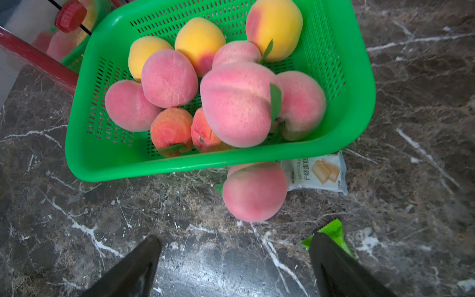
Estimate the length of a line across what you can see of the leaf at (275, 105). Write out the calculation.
Actual size ≈ 2.6 cm
Edge pixels: (275, 85), (276, 117)
Apparent size = √((276 − 275)² + (117 − 85)²) = 32 px
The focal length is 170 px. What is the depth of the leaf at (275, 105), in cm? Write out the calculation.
Distance = focal length × actual size ÷ apparent size = 170 × 2.6 ÷ 32 = 13.8 cm
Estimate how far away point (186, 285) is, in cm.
24.1
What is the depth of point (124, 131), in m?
0.294
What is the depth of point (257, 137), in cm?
15.2
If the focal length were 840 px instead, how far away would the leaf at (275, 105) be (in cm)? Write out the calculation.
Distance = focal length × actual size ÷ apparent size = 840 × 2.6 ÷ 32 = 68.2 cm
